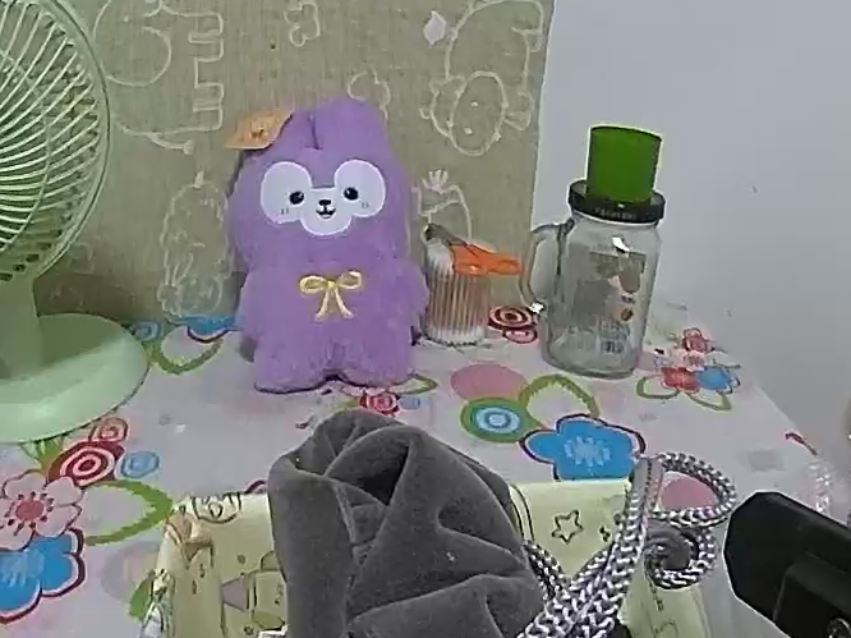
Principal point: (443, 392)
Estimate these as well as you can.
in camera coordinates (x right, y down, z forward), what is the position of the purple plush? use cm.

(-9.9, -15.7, 53.9)

